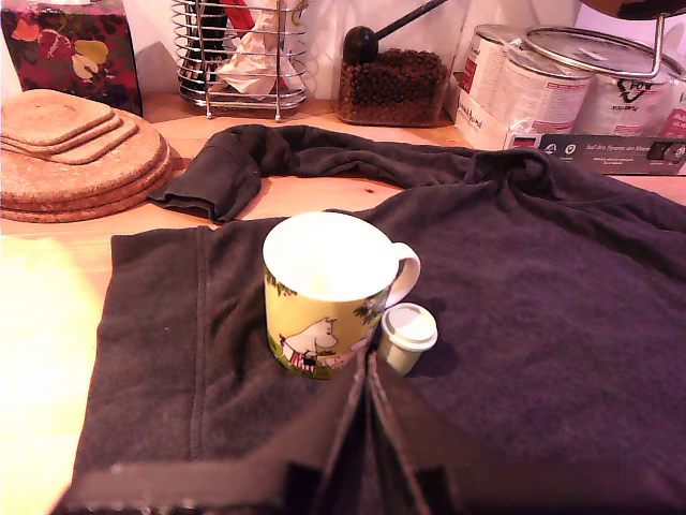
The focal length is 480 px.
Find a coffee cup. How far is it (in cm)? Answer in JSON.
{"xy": [360, 283], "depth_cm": 29.1}
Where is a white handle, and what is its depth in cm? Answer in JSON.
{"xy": [405, 281], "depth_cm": 34.8}
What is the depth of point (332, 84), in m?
0.684
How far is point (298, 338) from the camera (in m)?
0.290
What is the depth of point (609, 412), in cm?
31.9
